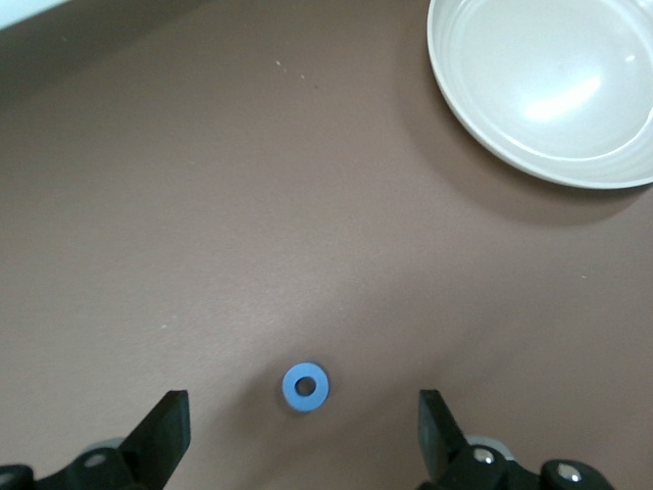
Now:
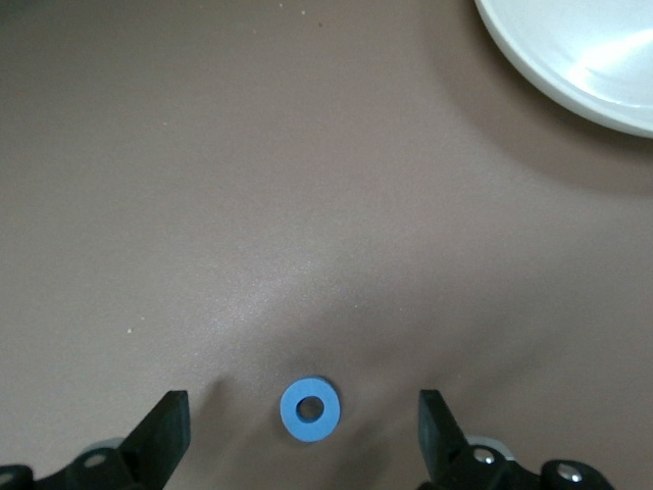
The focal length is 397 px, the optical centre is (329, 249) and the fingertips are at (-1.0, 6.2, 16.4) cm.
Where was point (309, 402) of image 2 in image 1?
[305, 381]
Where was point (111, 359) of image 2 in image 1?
[149, 349]
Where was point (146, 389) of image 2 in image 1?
[177, 372]
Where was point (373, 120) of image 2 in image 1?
[357, 164]
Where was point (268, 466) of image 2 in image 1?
[272, 430]
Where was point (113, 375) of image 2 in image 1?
[151, 361]
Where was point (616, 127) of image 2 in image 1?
[536, 175]
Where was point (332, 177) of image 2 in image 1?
[323, 207]
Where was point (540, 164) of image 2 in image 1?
[483, 201]
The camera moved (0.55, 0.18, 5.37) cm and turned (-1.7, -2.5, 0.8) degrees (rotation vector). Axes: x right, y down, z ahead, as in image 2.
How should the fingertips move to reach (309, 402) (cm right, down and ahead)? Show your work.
In image 1: (305, 381)
Lens distortion: small
Corrected for the turn = (305, 381) rotated by (1.7, 2.5, -0.8) degrees = (324, 368)
Shift in y = 368 - 402 = -34 px
Pixels from centre = 368 - 249 = 119 px
Depth = (focal length * move down - pixels from centre * move ahead) / shift = (397 * 0.18 - 119 * 5.37) / (-34) = (71.46 - 639.03) / (-34) = -567.57 / (-34) = 16.7 cm
Right of the camera = (x - centre x) * depth / focal length = (309 - 329) * 16.7 / 397 = -0.8 cm
Down from the camera = (y - centre y) * depth / focal length = (402 - 249) * 16.7 / 397 = 6.4 cm
From the fingertips = (right, down, depth) - fingertips = (-0.8, 6.4, 16.7) - (-1.0, 6.2, 16.4) = (0.2, 0.2, 0.3) cm
Between the fingers? yes
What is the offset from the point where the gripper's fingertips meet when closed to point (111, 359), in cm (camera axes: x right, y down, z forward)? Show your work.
In image 1: (149, 349)
Lens distortion: small
Corrected for the turn = (149, 349) rotated by (1.7, 2.5, -0.8) degrees = (172, 337)
Shift in x = 172 - 111 = 61 px
Pixels from centre = 172 - 329 = -157 px
Depth = (focal length * move right - pixels from centre * move ahead) / shift = (397 * 0.55 - (-157) * 5.37) / 61 = (218.35 - (-843.09)) / 61 = 1061.44 / 61 = 17.4 cm
Right of the camera: about -9.7 cm
Down from the camera: about 4.9 cm
From the fingertips = (right, down, depth) - fingertips = (-9.7, 4.9, 17.4) - (-1.0, 6.2, 16.4) = (-8.7, -1.3, 1.0) cm
Between the fingers? no
